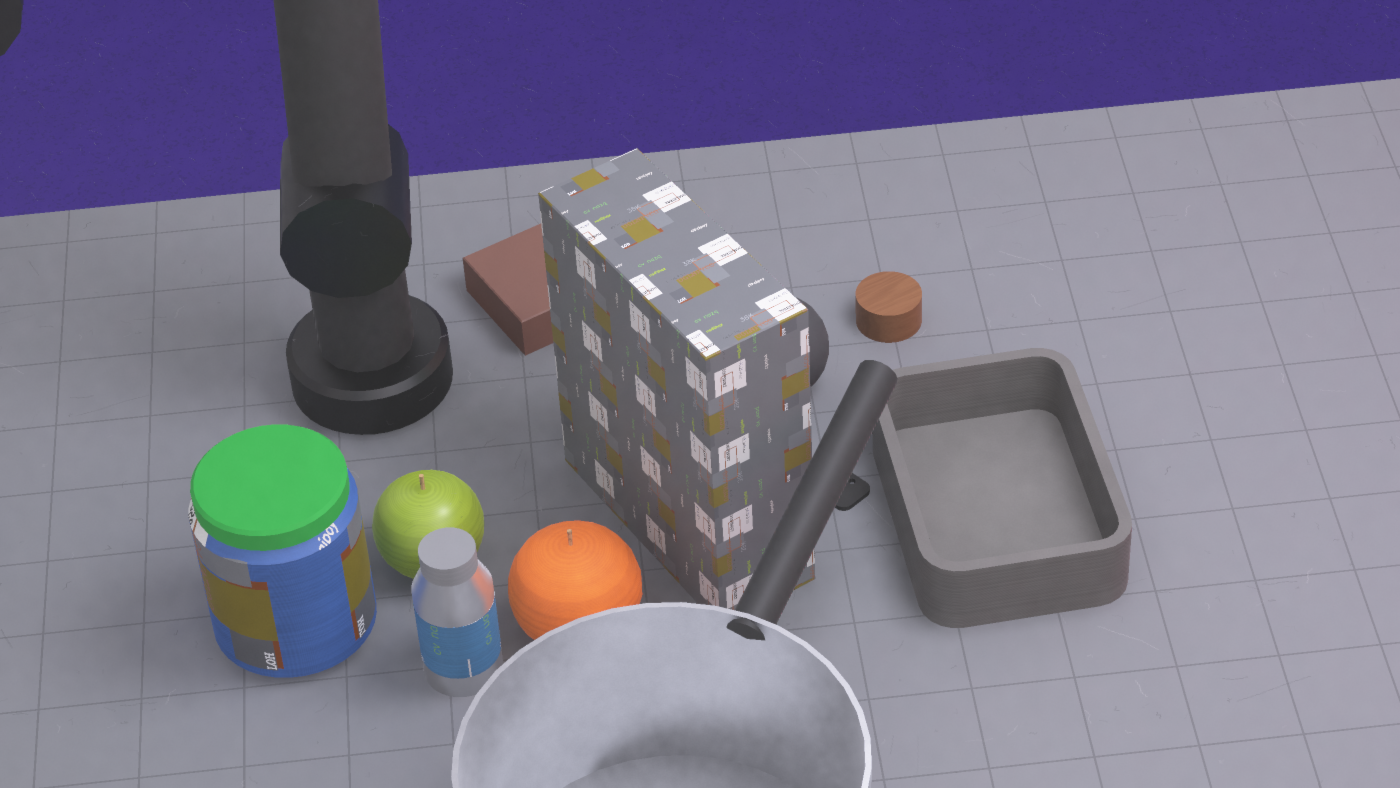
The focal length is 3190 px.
From where this photo was taken, how far away is the surface at (919,443)?
1. 7.40 m
2. 2.90 m
3. 4.64 m
4. 1.82 m
Answer: 4
How far is it from the jar at (282,551) over to the surface at (408,61)?
1. 1.13 m
2. 2.06 m
Answer: 2
Give me the depth of the jar at (282,551).
1. 1.65 m
2. 1.10 m
Answer: 1
Tell me the distance from the viewpoint to the surface at (408,61).
1. 3.65 m
2. 5.23 m
Answer: 1
Based on this photo, what's the distance between the tray at (1001,489) and the bottle at (455,614)?
1. 0.33 m
2. 0.53 m
Answer: 1
Distance of the tray at (1001,489) from the lens?
1. 0.94 m
2. 6.48 m
3. 3.41 m
4. 1.79 m
Answer: 4
How far back from the lens is the surface at (320,425)?
1. 0.90 m
2. 1.85 m
Answer: 2
Say the depth of the surface at (391,94).
1. 3.61 m
2. 5.27 m
Answer: 1
